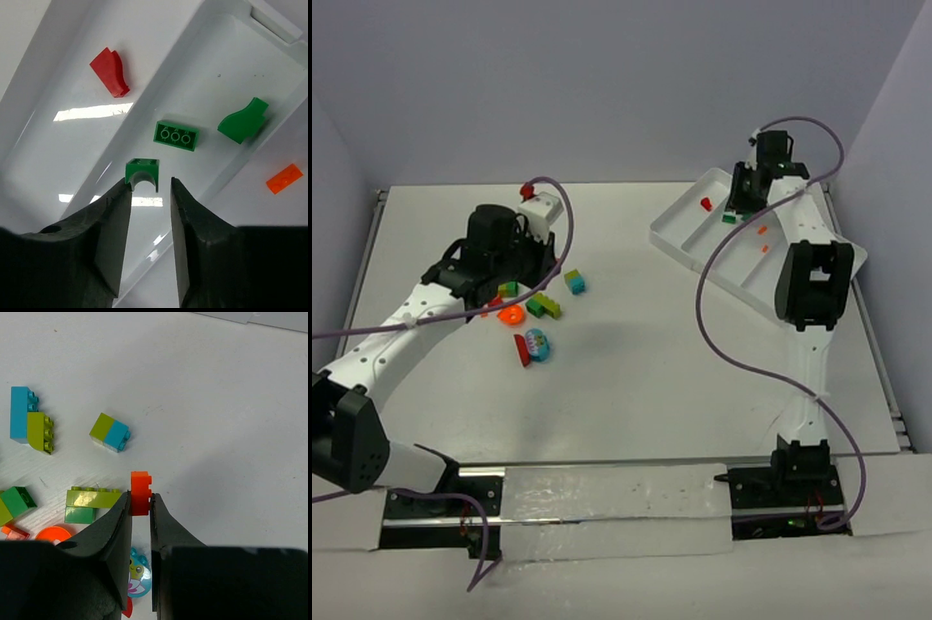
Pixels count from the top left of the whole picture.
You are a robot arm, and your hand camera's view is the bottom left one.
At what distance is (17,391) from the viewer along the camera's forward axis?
29.7cm

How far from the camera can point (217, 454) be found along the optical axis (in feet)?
1.14

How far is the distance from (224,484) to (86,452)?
192mm

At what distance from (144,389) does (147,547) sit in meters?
0.21

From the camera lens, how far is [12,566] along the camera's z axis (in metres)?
0.03

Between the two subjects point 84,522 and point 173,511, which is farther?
point 173,511

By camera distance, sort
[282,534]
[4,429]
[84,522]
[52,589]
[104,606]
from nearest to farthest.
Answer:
[52,589] < [104,606] < [84,522] < [4,429] < [282,534]

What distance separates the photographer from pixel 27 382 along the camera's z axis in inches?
12.99

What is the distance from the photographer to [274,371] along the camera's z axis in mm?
373

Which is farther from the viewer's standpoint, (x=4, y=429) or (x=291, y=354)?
(x=291, y=354)

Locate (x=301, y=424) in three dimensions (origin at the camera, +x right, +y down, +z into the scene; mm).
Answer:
(217, -61, 368)

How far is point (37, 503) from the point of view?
0.32 meters

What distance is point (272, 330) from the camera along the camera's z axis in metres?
0.38

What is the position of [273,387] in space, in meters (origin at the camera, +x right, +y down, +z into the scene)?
(0.176, -0.115, 0.370)

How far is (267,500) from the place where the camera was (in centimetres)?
35.0

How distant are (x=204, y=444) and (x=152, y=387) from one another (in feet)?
0.35

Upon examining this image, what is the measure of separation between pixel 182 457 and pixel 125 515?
0.24 meters
